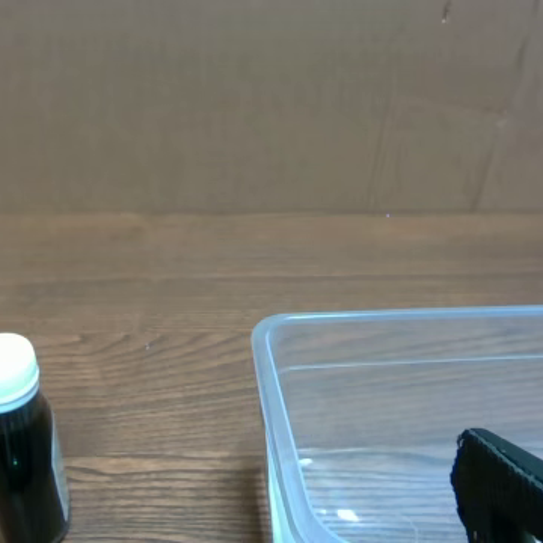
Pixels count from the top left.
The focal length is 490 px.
* **the white cap near (0, 370) lateral side:** Left.
